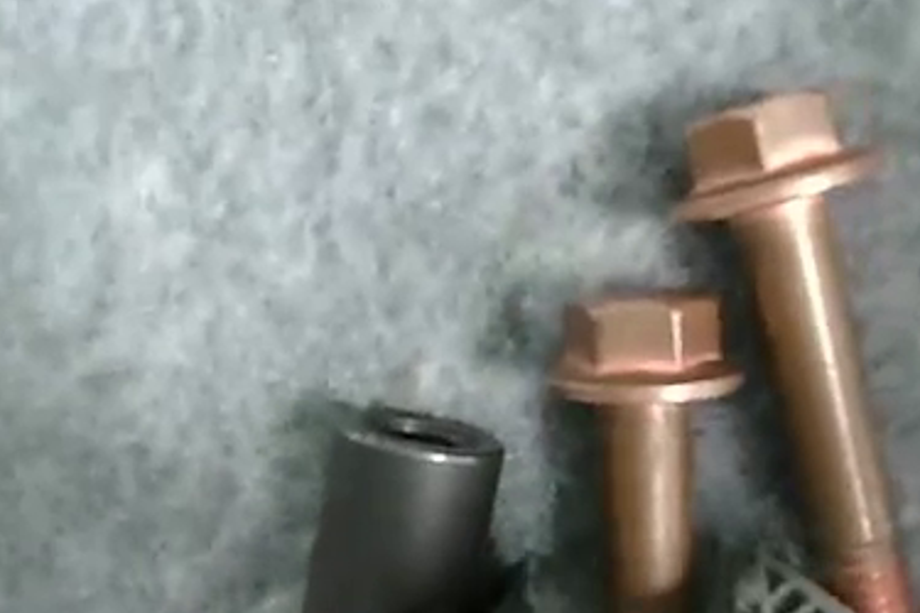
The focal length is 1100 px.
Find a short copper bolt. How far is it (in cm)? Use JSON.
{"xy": [644, 562], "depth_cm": 11.6}
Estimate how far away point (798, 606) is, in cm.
11.4
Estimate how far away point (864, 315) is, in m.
0.119
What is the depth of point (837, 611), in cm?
10.8
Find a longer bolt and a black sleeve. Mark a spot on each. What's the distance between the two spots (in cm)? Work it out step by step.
Longer bolt: pixel (805, 378), depth ~ 11.2 cm
Black sleeve: pixel (393, 525), depth ~ 11.3 cm
Offset across the image ~ 4.5 cm
Depth offset = 11.3 - 11.2 = 0.1 cm
Distance = sqrt(offset across the image**2 + depth offset**2) = sqrt(4.5**2 + 0.1**2) = 4.5 cm
